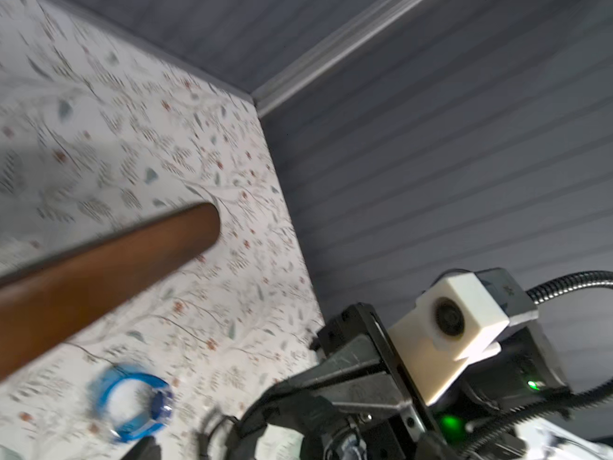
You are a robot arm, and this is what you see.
Would the blue watch go between two walls 100 millimeters apart?

Yep.

For this image, determine the depth of the blue watch.

355 millimeters.

